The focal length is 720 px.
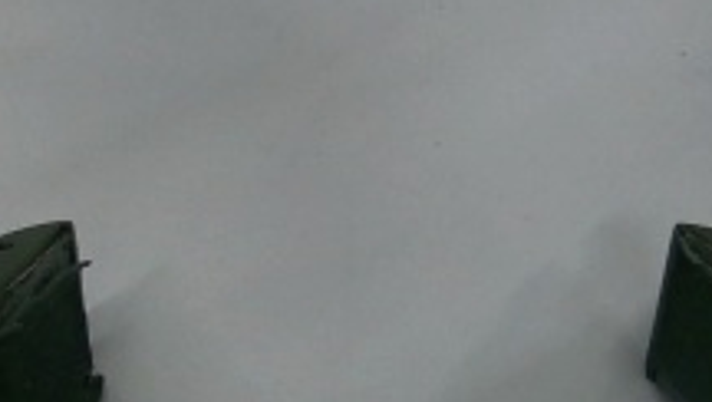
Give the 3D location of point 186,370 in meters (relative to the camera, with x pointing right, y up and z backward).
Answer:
(-0.024, -0.024, -0.099)

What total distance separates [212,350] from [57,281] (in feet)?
0.092

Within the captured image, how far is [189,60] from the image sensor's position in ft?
0.423

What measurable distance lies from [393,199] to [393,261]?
11 millimetres

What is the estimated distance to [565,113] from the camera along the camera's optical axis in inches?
4.99

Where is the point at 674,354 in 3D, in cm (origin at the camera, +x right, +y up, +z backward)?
(4.0, -2.0, -9.1)

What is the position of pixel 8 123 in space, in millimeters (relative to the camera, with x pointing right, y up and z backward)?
(-59, 13, -120)

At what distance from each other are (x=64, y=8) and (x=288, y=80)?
1.77 inches

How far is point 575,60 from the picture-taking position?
13.3 cm

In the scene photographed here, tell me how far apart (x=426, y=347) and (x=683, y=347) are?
3.4cm

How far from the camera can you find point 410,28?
0.135m

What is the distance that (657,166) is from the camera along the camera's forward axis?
0.122 meters

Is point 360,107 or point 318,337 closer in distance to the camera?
point 318,337

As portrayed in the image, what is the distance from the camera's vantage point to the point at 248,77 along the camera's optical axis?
12.7 cm

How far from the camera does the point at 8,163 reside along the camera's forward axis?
116 mm

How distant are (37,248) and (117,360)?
0.085ft

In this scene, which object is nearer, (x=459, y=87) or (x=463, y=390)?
(x=463, y=390)

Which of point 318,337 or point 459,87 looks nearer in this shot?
point 318,337

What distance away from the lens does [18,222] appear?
11.1 centimetres

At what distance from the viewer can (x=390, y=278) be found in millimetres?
109

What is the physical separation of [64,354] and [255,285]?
0.032 meters
